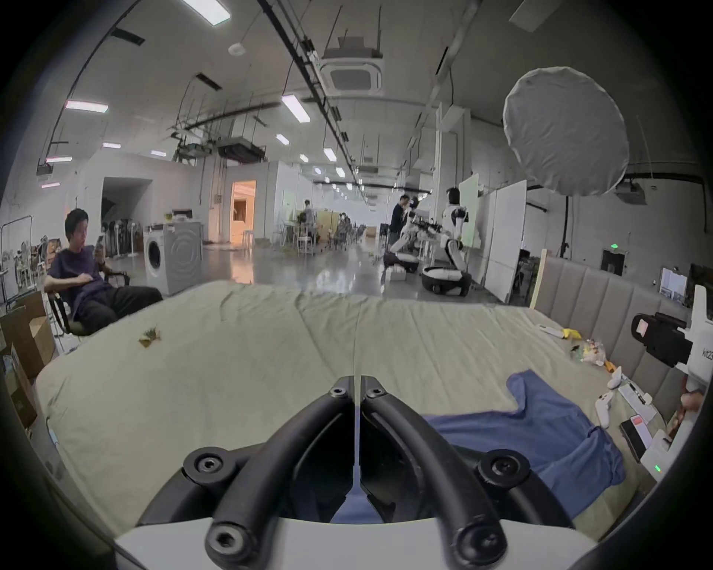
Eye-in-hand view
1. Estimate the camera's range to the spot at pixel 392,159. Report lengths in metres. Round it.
6.88 metres
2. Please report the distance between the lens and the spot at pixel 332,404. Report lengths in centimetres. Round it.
8 centimetres
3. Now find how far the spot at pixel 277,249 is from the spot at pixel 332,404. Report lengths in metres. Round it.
6.34 metres
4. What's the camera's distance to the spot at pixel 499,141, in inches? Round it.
192 inches
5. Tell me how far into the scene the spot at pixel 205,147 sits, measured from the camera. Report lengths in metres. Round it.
4.77 metres
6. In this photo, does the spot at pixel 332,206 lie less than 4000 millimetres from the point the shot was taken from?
Nope
